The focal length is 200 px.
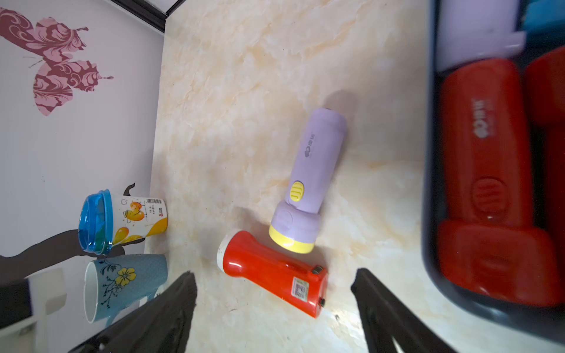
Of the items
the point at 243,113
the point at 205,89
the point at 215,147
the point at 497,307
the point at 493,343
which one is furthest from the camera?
the point at 205,89

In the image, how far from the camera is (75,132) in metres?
0.407

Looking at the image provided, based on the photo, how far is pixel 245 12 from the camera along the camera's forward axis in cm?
31.3

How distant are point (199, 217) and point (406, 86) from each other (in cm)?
32.7

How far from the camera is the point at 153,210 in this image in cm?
37.5

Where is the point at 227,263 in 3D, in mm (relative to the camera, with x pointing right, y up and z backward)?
(-54, -94, -217)

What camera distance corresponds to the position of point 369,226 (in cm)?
17.8

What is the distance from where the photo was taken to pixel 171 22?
0.484 m

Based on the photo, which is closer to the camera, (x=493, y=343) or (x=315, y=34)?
(x=493, y=343)

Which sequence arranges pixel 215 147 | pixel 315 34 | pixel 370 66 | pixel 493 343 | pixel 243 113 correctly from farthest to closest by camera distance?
pixel 215 147
pixel 243 113
pixel 315 34
pixel 370 66
pixel 493 343

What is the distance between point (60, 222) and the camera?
386 mm

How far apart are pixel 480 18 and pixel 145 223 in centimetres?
46.0

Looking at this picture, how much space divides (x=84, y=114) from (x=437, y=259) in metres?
0.608

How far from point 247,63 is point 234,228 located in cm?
22.9

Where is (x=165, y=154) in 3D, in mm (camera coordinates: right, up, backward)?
(-248, 36, -442)

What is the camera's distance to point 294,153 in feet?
0.771

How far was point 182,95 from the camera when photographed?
0.417 meters

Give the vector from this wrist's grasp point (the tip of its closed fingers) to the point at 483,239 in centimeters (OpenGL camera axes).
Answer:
(10.9, 1.7, -0.9)

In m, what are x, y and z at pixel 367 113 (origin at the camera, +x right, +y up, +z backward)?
(0.086, 0.052, -0.189)

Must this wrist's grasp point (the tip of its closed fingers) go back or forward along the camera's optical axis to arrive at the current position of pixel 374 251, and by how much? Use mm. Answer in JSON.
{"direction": "forward", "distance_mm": 78}

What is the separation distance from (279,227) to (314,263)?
6.2cm

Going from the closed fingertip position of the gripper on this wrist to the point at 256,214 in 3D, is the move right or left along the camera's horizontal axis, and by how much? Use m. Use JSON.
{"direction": "left", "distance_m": 0.027}

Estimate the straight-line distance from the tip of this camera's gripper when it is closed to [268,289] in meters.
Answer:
0.116

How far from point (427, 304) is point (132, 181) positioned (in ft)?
1.859

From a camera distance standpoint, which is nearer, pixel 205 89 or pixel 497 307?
pixel 497 307

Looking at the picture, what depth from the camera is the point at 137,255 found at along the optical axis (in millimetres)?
350

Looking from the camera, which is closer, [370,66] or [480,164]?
[480,164]
